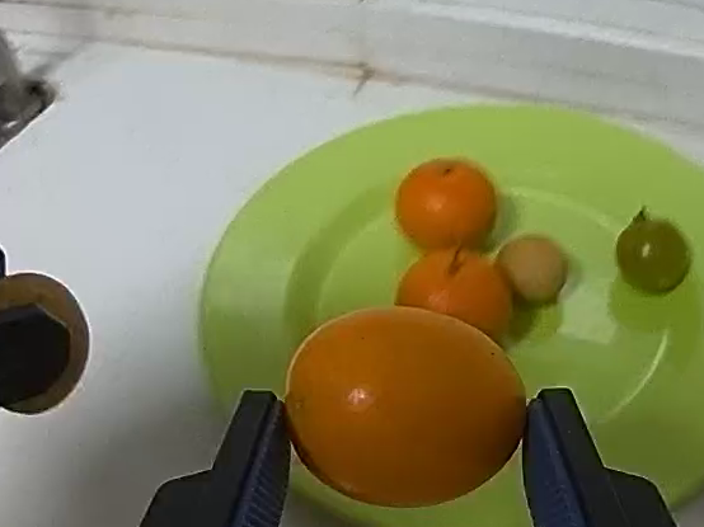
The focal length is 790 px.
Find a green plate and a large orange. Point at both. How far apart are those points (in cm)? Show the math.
Green plate: pixel (672, 379), depth ≈ 25.7 cm
Large orange: pixel (404, 406), depth ≈ 11.0 cm
Offset in the image plane ≈ 9.9 cm
Depth offset = 25.7 - 11.0 = 14.7 cm
Distance = √(offset in the image plane² + depth offset²) = √(9.9² + 14.7²) = 17.7 cm
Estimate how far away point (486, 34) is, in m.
0.398
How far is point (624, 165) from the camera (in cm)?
33.7
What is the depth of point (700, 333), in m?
0.269
